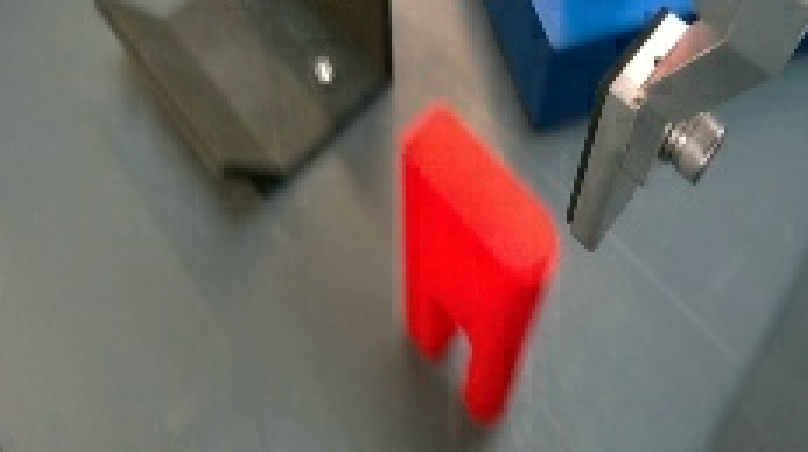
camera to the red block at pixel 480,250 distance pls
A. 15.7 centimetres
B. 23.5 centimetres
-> A
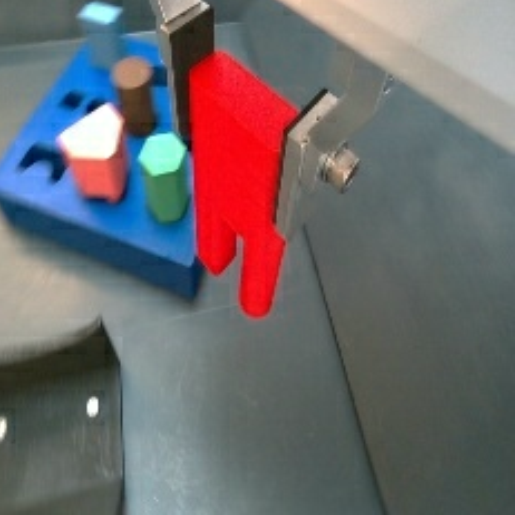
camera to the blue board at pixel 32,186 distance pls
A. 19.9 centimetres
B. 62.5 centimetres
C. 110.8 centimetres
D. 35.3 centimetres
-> D
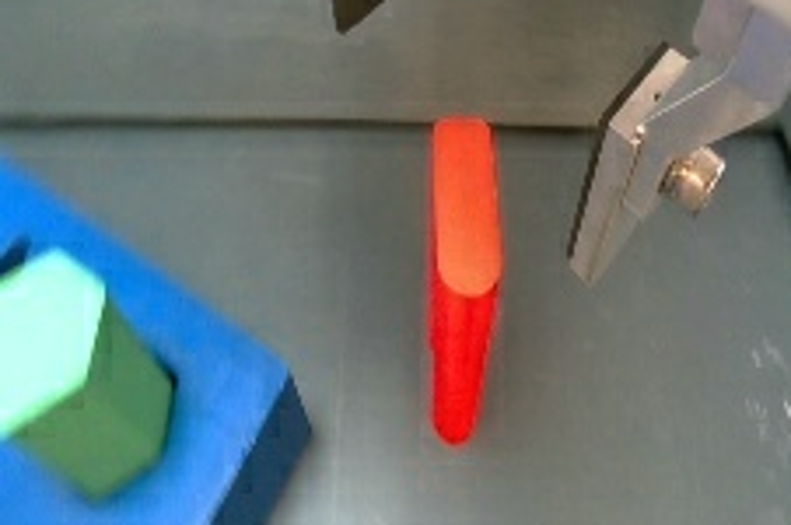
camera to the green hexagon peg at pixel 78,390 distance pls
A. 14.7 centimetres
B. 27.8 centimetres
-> A
